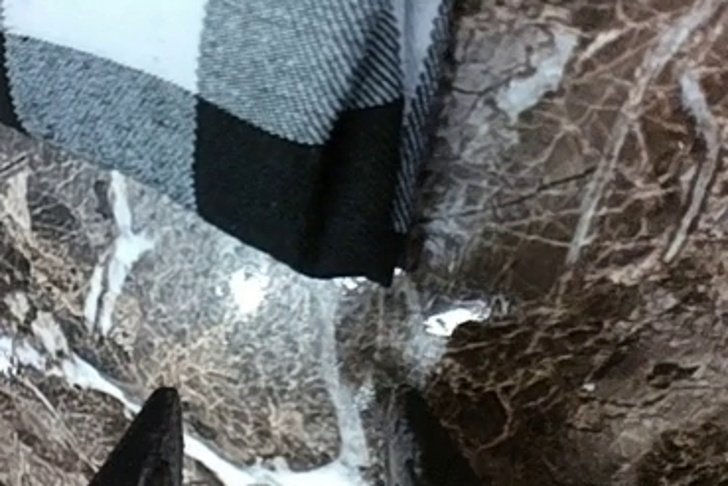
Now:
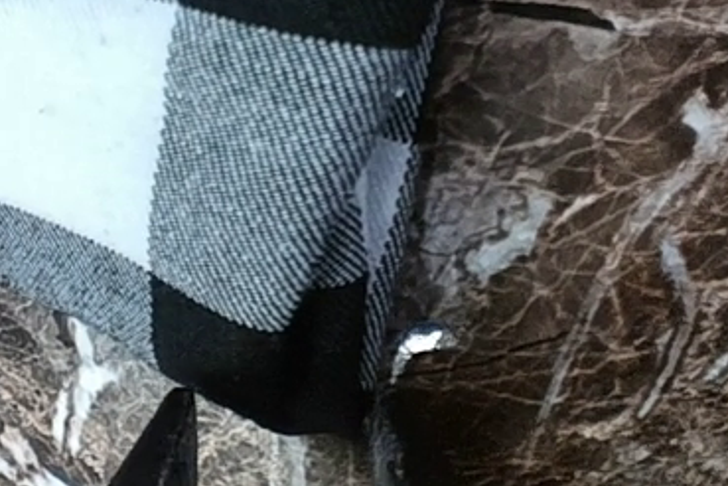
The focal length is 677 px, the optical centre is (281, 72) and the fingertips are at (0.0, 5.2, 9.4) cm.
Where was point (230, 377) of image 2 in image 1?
[268, 203]
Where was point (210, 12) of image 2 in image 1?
out of view
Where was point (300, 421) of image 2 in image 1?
[334, 258]
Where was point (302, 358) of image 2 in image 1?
[338, 185]
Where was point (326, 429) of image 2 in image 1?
[359, 271]
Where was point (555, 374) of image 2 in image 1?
[583, 213]
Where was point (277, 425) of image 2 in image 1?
[311, 266]
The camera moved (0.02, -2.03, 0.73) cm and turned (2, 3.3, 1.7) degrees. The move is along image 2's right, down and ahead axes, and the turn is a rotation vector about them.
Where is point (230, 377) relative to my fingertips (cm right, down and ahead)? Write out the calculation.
Same point in image 1: (268, 203)
Lens distortion: too large to triangulate
Depth ≈ 8.5 cm
Right of the camera ≈ -0.7 cm
Down from the camera ≈ 4.1 cm
Offset = (right, down, depth) - fingertips = (-0.7, 4.1, 8.5) - (0.0, 5.2, 9.4) = (-0.7, -1.1, -0.9) cm
Between the fingers? maybe
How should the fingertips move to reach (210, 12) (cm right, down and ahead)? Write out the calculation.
Same point in image 1: out of view, so can't triangulate
Depth ≈ 7.7 cm
Right of the camera = (x - centre x) * depth / focal length = (210 - 281) * 7.7 / 677 = -0.8 cm
Down from the camera = (y - centre y) * depth / focal length = (12 - 72) * 7.7 / 677 = -0.7 cm
Offset = (right, down, depth) - fingertips = (-0.8, -0.7, 7.7) - (0.0, 5.2, 9.4) = (-0.8, -5.9, -1.7) cm
Between the fingers? no
